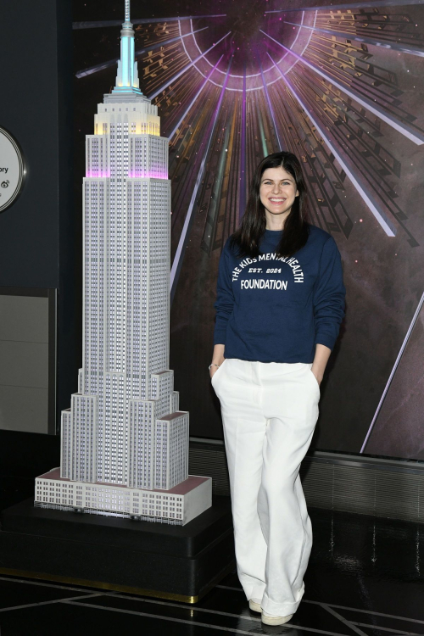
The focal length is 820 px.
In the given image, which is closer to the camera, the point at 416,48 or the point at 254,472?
the point at 254,472

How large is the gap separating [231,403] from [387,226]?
63.7 inches

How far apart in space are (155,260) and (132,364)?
0.42 m

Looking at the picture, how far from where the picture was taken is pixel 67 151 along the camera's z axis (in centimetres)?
452

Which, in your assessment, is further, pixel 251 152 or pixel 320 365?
pixel 251 152

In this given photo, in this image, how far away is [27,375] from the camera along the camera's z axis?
4.53 meters

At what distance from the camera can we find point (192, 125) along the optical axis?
4.36m

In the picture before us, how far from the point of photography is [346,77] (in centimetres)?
405

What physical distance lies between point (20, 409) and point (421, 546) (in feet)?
7.37

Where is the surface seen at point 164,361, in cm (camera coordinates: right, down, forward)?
(-19, 18, 335)

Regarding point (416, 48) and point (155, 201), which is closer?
point (155, 201)

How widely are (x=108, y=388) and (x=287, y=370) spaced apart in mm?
868

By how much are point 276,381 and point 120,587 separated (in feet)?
3.40

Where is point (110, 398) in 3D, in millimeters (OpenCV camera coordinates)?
(-403, 322, 3275)

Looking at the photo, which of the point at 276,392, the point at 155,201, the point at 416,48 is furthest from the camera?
the point at 416,48

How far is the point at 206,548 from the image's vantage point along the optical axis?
309 cm

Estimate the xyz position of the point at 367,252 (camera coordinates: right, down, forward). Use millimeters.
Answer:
(767, -324, 4062)

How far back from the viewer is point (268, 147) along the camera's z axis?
4230 mm

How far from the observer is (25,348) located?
4.52 metres

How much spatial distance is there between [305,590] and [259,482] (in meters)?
0.59

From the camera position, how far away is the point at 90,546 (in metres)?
3.12

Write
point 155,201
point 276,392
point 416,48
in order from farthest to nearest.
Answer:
point 416,48
point 155,201
point 276,392

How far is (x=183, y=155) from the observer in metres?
4.39
